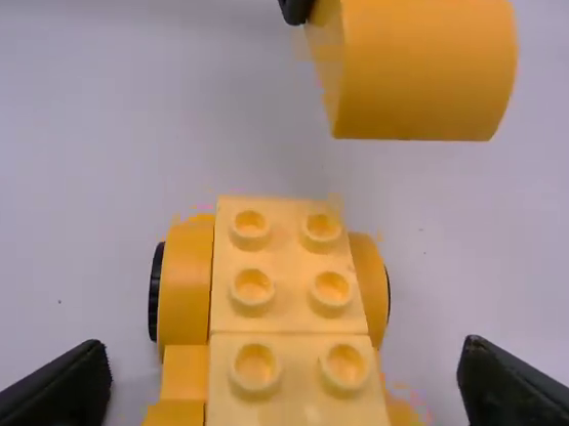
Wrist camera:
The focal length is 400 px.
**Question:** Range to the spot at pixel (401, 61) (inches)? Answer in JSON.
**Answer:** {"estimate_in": 2.7}

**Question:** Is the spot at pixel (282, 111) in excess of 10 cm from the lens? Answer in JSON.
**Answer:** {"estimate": true}

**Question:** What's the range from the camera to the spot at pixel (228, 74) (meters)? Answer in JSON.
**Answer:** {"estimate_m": 0.221}

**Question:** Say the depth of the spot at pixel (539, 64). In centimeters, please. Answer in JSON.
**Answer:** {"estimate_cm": 30.9}

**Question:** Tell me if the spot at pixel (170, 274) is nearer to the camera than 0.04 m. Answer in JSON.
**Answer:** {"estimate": false}

